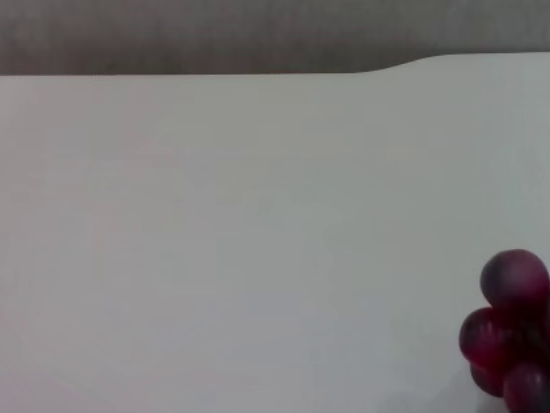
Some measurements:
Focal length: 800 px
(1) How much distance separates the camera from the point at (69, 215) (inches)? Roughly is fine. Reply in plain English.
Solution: The point at (69, 215) appears at a camera distance of 15 inches.
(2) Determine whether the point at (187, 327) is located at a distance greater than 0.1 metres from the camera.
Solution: Yes
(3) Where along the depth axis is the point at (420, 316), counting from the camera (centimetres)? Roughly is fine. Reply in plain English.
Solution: Along the camera's viewing axis, the point at (420, 316) is 30 centimetres out.
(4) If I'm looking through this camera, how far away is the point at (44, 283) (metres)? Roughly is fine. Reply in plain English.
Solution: Seen from the camera, the point at (44, 283) lies at a depth of 0.35 metres.
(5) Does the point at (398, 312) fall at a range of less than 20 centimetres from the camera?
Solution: No
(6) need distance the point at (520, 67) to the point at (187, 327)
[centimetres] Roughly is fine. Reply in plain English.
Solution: Between the point at (520, 67) and the point at (187, 327), the distance is 26 centimetres.
